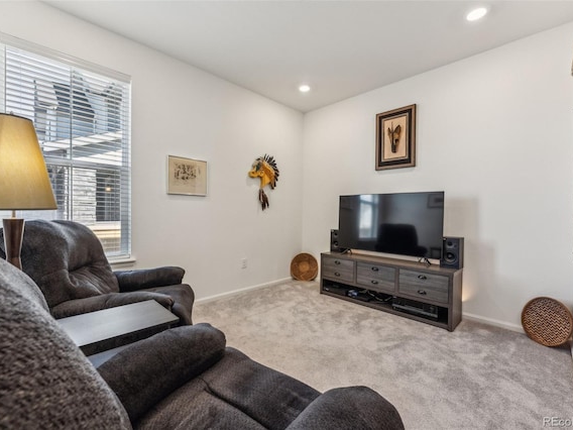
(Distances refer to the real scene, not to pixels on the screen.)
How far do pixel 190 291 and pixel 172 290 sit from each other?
0.46 feet

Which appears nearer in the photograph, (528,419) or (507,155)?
(528,419)

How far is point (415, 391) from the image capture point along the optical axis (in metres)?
1.65

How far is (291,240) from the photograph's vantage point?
4180 millimetres

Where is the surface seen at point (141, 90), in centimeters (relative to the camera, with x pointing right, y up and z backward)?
(-141, 121, -264)

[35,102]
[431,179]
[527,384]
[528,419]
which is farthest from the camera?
[431,179]

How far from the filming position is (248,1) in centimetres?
208

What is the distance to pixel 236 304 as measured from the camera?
10.0 feet

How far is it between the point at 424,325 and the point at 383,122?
7.69 ft

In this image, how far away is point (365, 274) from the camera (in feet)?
10.1

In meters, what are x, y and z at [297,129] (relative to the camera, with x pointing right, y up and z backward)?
(0.16, 1.33, -4.23)

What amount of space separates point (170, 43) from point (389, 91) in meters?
2.50

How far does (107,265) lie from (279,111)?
2982mm

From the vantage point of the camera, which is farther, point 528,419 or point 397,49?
point 397,49

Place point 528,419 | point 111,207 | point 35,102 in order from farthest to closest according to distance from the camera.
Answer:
point 111,207, point 35,102, point 528,419

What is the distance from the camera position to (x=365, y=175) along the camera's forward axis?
3.58 meters

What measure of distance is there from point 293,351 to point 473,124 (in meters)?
2.78

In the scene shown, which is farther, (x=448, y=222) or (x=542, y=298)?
(x=448, y=222)

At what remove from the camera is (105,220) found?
8.08ft

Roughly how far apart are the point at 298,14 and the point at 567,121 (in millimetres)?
2412

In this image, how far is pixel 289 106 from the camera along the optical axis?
13.4 feet

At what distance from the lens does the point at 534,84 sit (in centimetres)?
243

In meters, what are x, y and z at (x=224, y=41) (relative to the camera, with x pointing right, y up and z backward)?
(-0.59, 1.64, -2.57)
